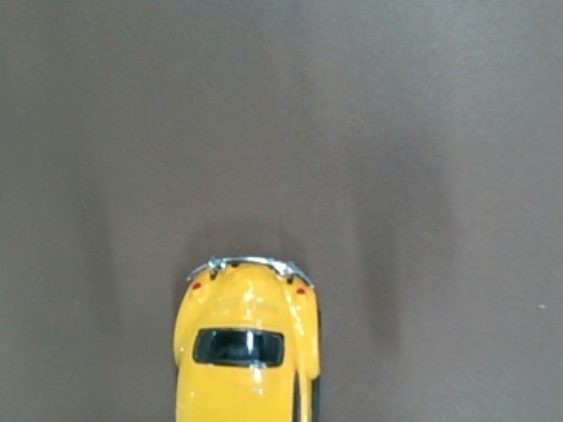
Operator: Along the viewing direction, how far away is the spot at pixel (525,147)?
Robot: Along the camera's viewing axis, the spot at pixel (525,147) is 7.4in out.
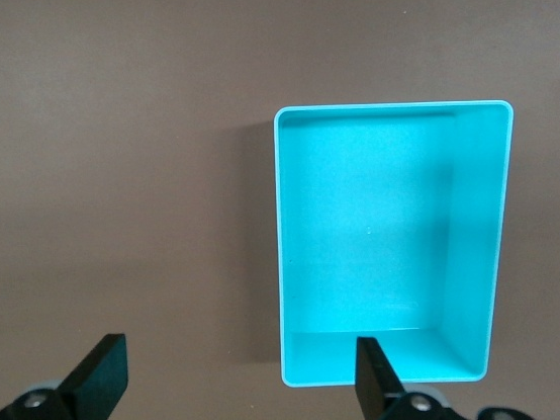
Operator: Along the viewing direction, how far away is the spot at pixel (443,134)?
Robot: Along the camera's viewing axis, the spot at pixel (443,134) is 19.5in out.
